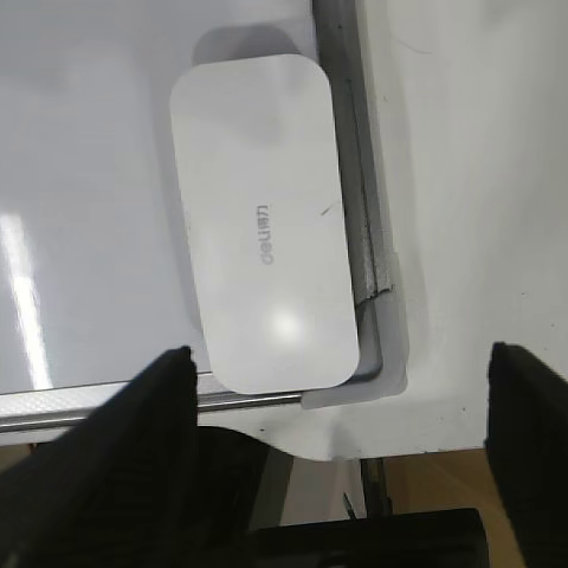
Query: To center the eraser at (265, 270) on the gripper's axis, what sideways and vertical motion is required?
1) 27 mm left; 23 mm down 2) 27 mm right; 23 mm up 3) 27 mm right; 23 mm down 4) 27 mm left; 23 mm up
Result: 1
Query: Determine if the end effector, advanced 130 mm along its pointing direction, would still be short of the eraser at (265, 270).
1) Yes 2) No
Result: 2
